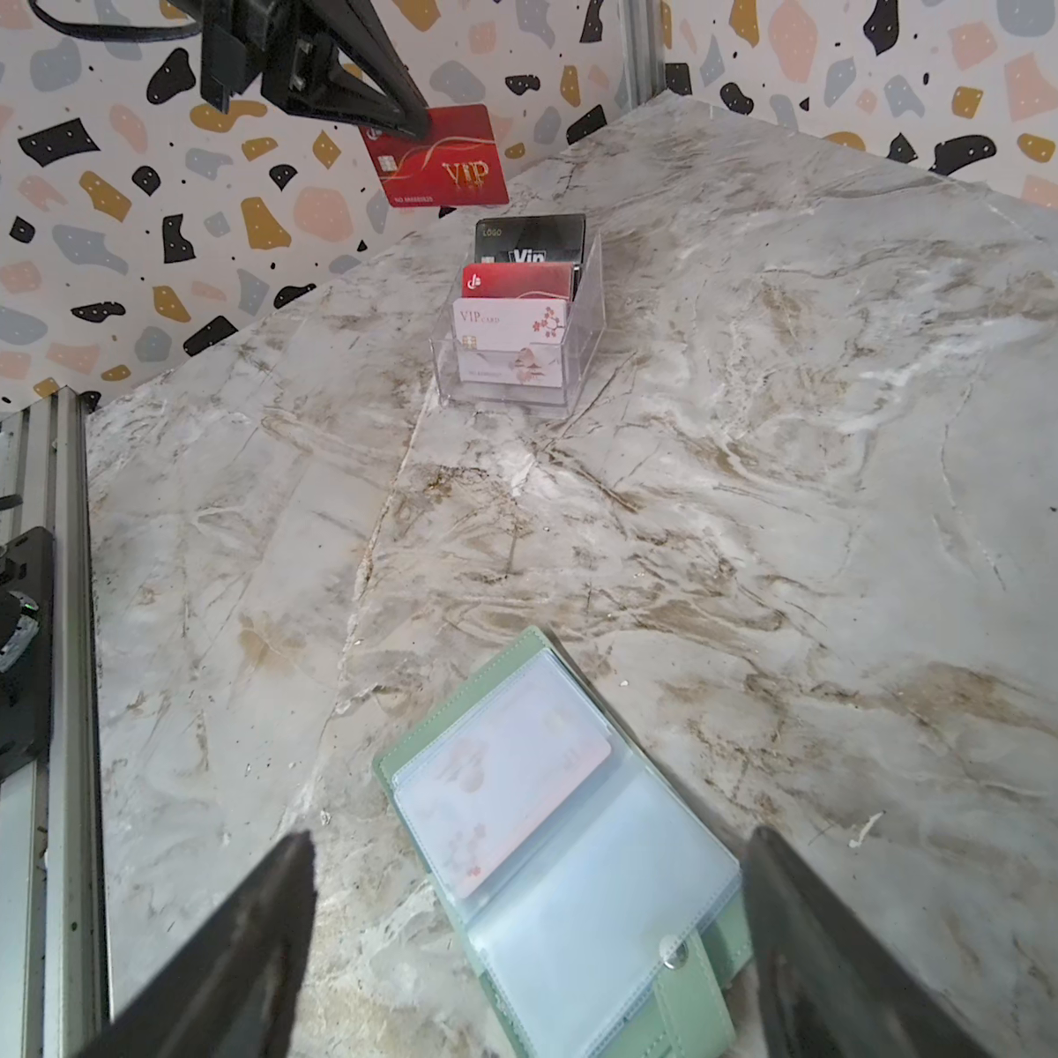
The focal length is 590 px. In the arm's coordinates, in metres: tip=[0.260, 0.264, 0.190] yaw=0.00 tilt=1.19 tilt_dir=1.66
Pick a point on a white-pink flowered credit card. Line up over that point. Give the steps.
White-pink flowered credit card: pixel (500, 770)
Going straight down, the gripper lands at: (622, 977)
Error right in the picture ≈ -0.047 m
Error up in the picture ≈ 0.073 m
Picture right, in the arm's axes = (cos(yaw), sin(yaw)) = (cos(0.00), sin(0.00)) = (1.000, 0.000)
Picture up, in the arm's axes = (-sin(yaw), cos(yaw)) = (0.000, 1.000)
Move = error right × picture right + error up × picture up = -0.047 × (1.000, 0.000) + 0.073 × (0.000, 1.000) = (-0.047, 0.073) m
Target = tip + move = (0.260, 0.264) + (-0.047, 0.073) = (0.213, 0.337) m
Distance to move = √((-0.047)² + 0.073²) = 0.087 m
Lined up already (within 0.02 m)? 0.087 ≥ 0.02, so no
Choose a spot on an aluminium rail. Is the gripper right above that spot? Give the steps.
Aluminium rail: pixel (62, 640)
Going straight down, the gripper lands at: (622, 977)
Error right in the picture ≈ -0.348 m
Error up in the picture ≈ 0.179 m
Picture right, in the arm's axes = (cos(yaw), sin(yaw)) = (cos(0.00), sin(0.00)) = (1.000, 0.000)
Picture up, in the arm's axes = (-sin(yaw), cos(yaw)) = (0.000, 1.000)
Move = error right × picture right + error up × picture up = -0.348 × (1.000, 0.000) + 0.179 × (0.000, 1.000) = (-0.348, 0.179) m
Target = tip + move = (0.260, 0.264) + (-0.348, 0.179) = (-0.088, 0.443) m
Distance to move = √((-0.348)² + 0.179²) = 0.391 m
Lined up (within 0.02 m)? 0.391 ≥ 0.02, so no
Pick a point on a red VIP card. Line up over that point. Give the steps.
Red VIP card: pixel (442, 154)
Going straight down, the gripper lands at: (622, 977)
Error right in the picture ≈ -0.050 m
Error up in the picture ≈ 0.354 m
Picture right, in the arm's axes = (cos(yaw), sin(yaw)) = (cos(0.00), sin(0.00)) = (1.000, 0.000)
Picture up, in the arm's axes = (-sin(yaw), cos(yaw)) = (0.000, 1.000)
Move = error right × picture right + error up × picture up = -0.050 × (1.000, 0.000) + 0.354 × (0.000, 1.000) = (-0.050, 0.354) m
Target = tip + move = (0.260, 0.264) + (-0.050, 0.354) = (0.210, 0.618) m
Distance to move = √((-0.050)² + 0.354²) = 0.358 m
Lined up already (within 0.02 m)? 0.358 ≥ 0.02, so no
